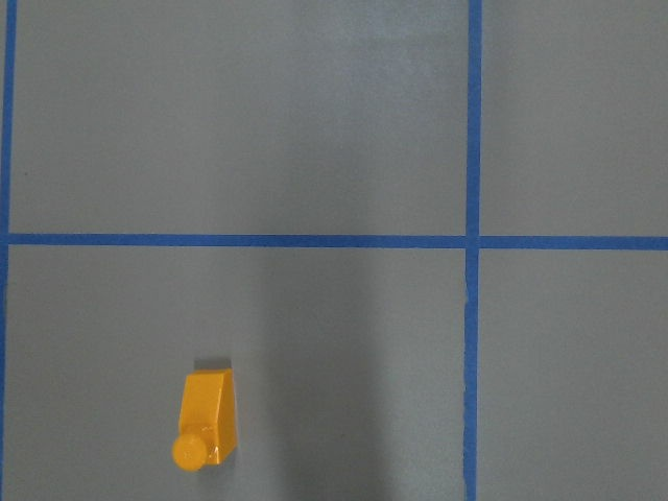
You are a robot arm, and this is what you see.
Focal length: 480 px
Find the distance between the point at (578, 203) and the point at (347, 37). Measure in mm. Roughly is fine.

About 218 mm.

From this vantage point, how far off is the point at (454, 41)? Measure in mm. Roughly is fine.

It's 370 mm away.

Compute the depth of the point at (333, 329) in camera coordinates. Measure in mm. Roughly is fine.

It's roughly 381 mm from the lens.

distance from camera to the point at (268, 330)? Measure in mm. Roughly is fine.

Depth: 388 mm.

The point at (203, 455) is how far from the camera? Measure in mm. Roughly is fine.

It's roughly 338 mm from the lens.

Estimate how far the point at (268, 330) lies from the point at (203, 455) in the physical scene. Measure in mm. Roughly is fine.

Looks like 102 mm.

